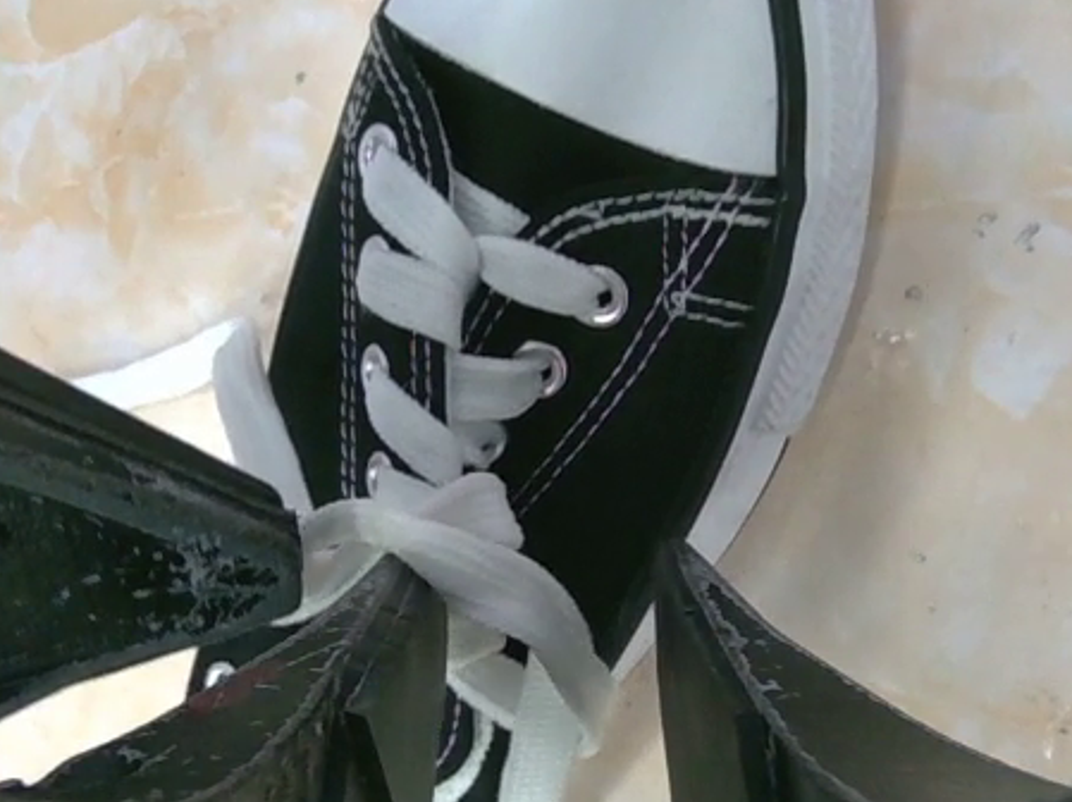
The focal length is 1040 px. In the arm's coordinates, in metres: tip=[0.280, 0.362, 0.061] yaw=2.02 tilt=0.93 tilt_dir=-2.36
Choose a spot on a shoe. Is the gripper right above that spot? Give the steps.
Shoe: at (524, 409)
Where the gripper would land: (543, 564)
Error right in the image ~ -0.008 m
Error up in the image ~ 0.022 m
Image right, in the arm's axes = (cos(yaw), sin(yaw)) = (cos(2.02), sin(2.02)) = (-0.434, 0.901)
Image up, in the arm's axes = (-sin(yaw), cos(yaw)) = (-0.901, -0.434)
Move = error right * image right + error up * image up = -0.008 * (-0.434, 0.901) + 0.022 * (-0.901, -0.434) = (-0.016, -0.017) m
New position = tip + move = (0.280, 0.362) + (-0.016, -0.017) = (0.264, 0.345) m
Length of the move = sqrt((-0.016)**2 + (-0.017)**2) = 0.023 m
Lined up (within 0.02 m)? 0.023 >= 0.02, so no
